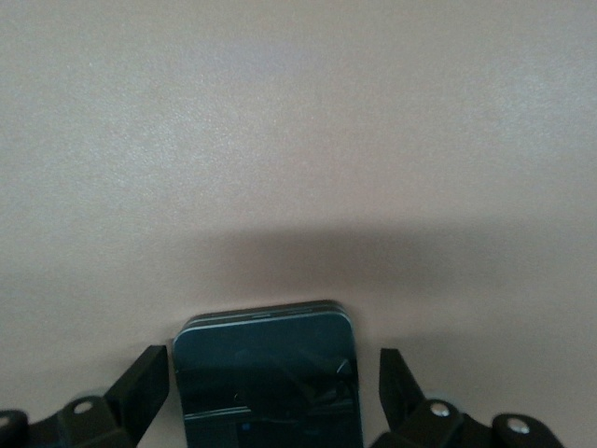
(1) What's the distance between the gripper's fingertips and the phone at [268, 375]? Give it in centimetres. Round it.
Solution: My estimate: 2 centimetres.
